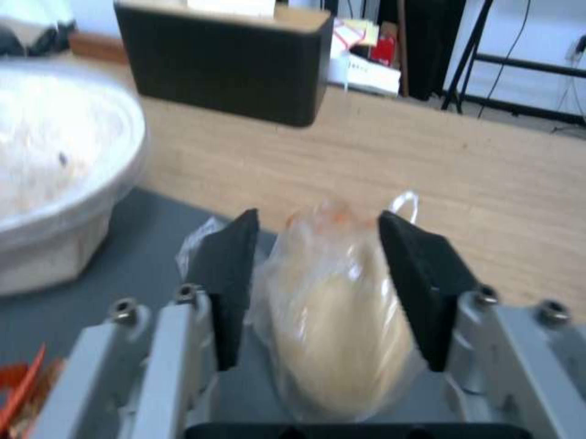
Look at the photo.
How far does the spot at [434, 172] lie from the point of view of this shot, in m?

About 0.289 m

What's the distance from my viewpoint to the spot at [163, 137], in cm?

About 30.9 cm

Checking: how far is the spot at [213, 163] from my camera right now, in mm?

About 284 mm

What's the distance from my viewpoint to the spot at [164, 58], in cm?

About 32.7 cm

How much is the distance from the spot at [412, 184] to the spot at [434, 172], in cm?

About 3.3 cm

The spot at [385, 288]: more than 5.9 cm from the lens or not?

Yes

